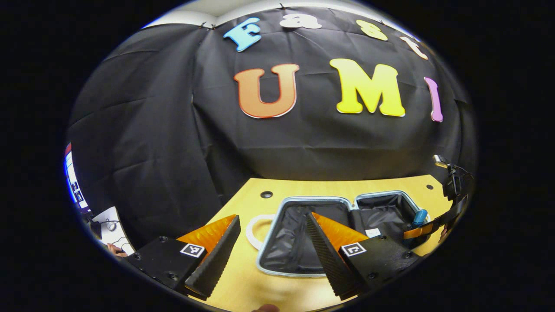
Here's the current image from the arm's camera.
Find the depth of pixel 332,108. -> 492mm.
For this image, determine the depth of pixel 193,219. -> 566mm.
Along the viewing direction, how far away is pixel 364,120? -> 470mm.
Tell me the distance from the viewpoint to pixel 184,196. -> 544mm.
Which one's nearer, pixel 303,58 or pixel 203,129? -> Pixel 303,58.
